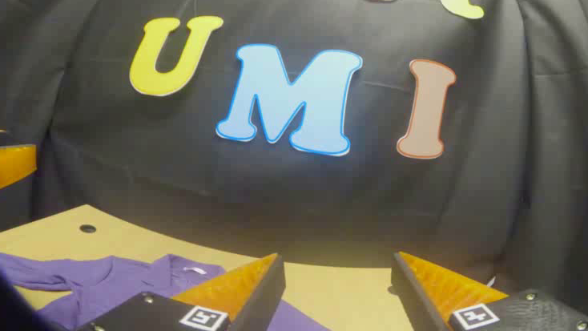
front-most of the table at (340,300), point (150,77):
table at (340,300)
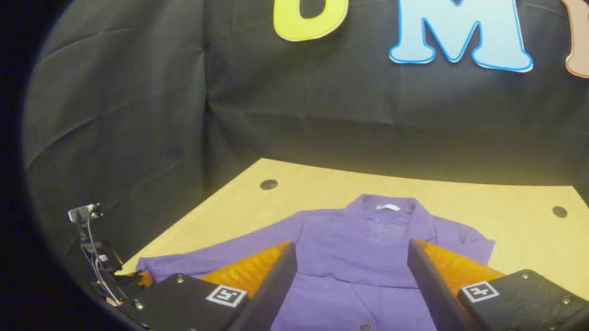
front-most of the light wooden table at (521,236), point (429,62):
light wooden table at (521,236)
